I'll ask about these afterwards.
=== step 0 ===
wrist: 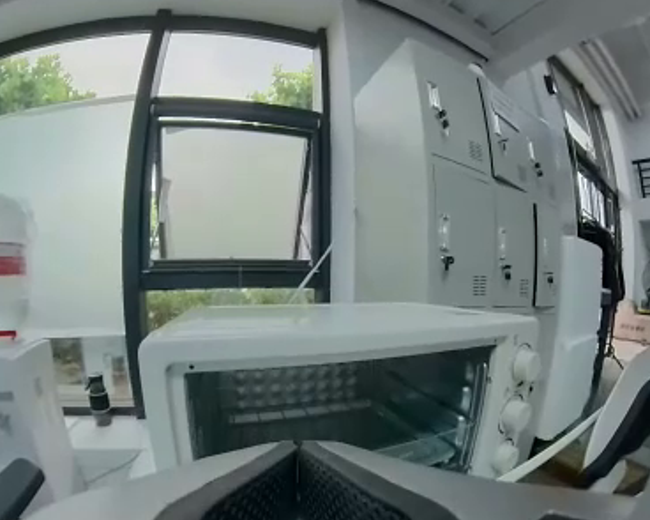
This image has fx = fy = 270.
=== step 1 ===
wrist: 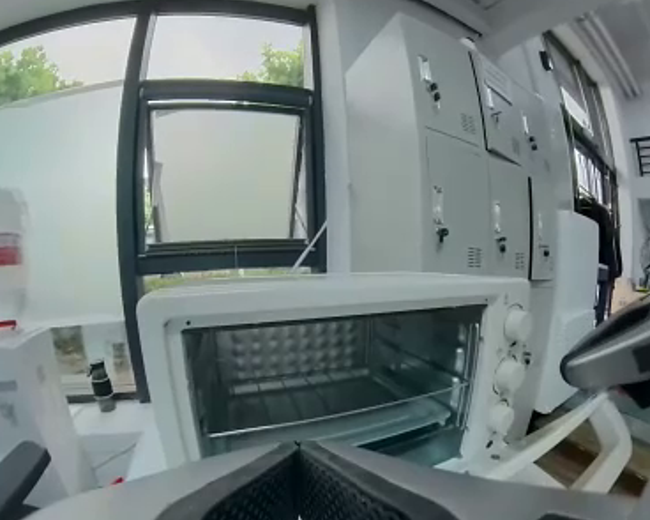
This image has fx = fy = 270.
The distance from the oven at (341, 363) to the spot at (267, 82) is 146.6 cm.
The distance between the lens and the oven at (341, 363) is 47.9 cm.
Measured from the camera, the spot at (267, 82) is 132.5 cm away.
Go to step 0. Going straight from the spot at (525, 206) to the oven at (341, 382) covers 99.7 cm.
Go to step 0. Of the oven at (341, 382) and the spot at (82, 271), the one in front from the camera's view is the oven at (341, 382).
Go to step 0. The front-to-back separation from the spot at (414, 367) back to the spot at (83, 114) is 59.4 cm.
